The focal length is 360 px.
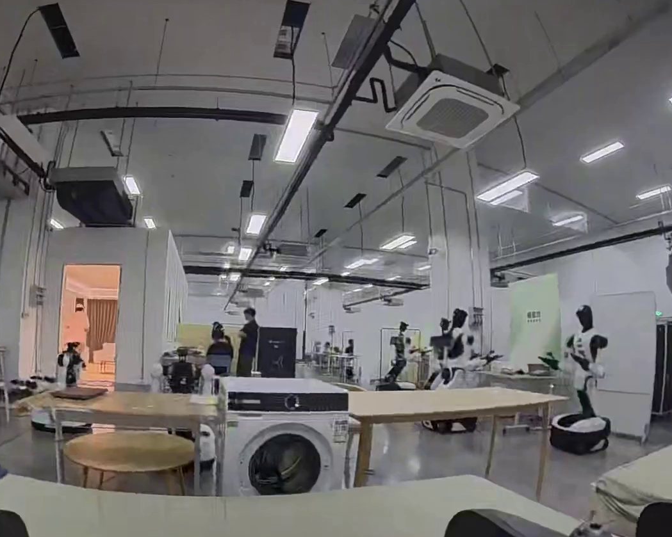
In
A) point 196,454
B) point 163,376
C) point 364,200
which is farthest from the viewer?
point 364,200

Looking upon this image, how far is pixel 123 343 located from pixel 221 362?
1.811 m

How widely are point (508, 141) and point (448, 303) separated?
3.642 meters

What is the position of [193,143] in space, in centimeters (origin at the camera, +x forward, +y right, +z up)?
(707.8, -282.9, 273.7)

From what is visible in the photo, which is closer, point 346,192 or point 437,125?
point 437,125

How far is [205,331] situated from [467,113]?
20.509 feet

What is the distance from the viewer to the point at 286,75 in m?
5.398

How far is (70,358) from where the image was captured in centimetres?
277.1

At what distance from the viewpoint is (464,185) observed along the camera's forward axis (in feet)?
24.629

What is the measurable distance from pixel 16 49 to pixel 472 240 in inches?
338.13

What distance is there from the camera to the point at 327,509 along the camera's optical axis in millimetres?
910

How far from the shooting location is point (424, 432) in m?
4.385

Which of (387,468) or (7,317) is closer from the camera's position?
(387,468)

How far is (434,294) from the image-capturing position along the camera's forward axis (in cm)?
729.9

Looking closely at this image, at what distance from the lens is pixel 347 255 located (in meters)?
9.827

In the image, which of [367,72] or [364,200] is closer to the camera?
[367,72]

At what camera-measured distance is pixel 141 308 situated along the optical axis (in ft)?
18.370

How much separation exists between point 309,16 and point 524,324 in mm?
5187

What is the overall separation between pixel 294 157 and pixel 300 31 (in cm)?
195.0

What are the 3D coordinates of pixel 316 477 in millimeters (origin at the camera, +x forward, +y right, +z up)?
(1529, -47, -973)

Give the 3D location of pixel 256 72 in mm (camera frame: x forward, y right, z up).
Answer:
(5239, -1040, 3144)

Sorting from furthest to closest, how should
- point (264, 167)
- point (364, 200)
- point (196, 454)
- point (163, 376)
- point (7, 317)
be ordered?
point (364, 200) > point (264, 167) > point (7, 317) > point (163, 376) > point (196, 454)

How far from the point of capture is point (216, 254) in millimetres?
9196
